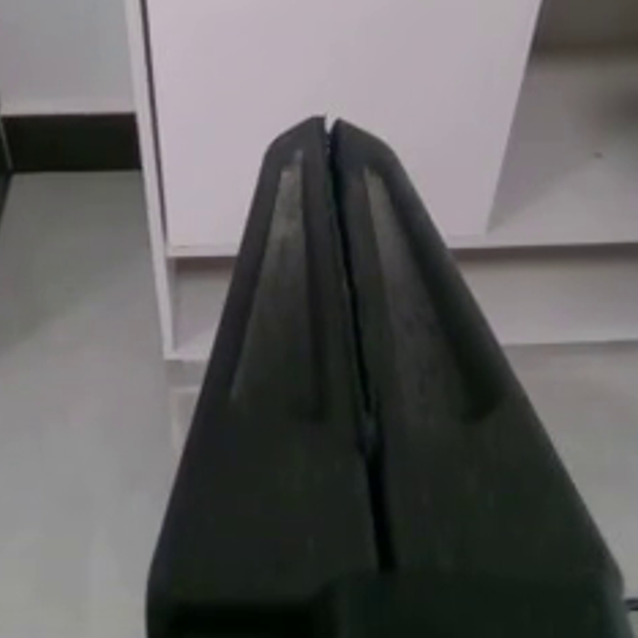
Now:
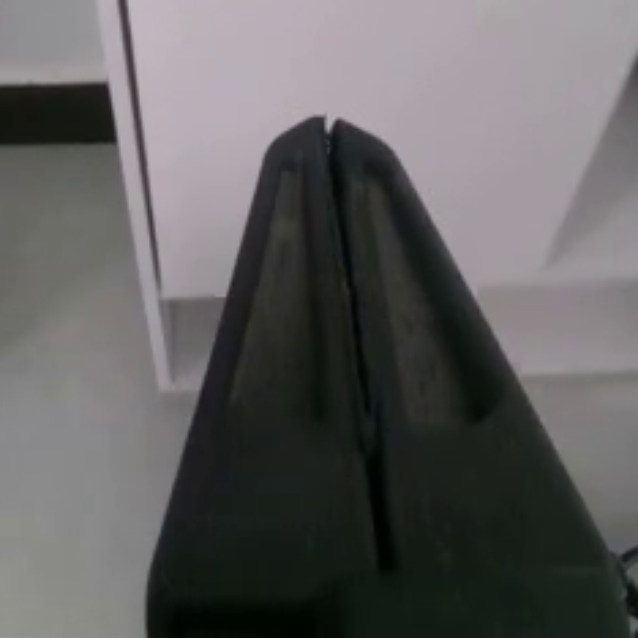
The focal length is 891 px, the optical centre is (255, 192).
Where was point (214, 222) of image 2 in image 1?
[210, 183]
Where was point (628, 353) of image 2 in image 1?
[573, 323]
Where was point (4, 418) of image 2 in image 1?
[30, 385]
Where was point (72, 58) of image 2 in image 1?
[93, 93]
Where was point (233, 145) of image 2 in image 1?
[224, 110]
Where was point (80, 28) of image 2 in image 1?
[101, 66]
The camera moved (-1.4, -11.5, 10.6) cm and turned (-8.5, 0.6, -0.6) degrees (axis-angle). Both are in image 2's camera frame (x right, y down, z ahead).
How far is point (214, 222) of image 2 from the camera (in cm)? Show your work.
Match in image 1: (210, 183)
Lens distortion: small
Corrected for the turn = (210, 183) rotated by (8.5, -0.6, 0.6) degrees = (201, 49)
Disparity in y = 49 - 222 = -173 px
Pixels from centre = 49 - 192 = -143 px
Depth = (focal length * move down - pixels from centre * move ahead) / disparity = (891 * (-11.5) - (-143) * 10.6) / (-173) = (-10246.5 - (-1515.8)) / (-173) = -8730.7 / (-173) = 50.5 cm
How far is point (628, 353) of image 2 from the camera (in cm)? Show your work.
Match in image 1: (573, 323)
Lens distortion: small
Corrected for the turn = (573, 323) rotated by (8.5, -0.6, 0.6) degrees = (558, 193)
Disparity in y = 193 - 353 = -160 px
Pixels from centre = 193 - 192 = 1 px
Depth = (focal length * move down - pixels from centre * move ahead) / disparity = (891 * (-11.5) - 1 * 10.6) / (-160) = (-10246.5 - 10.6) / (-160) = -10257.1 / (-160) = 64.1 cm
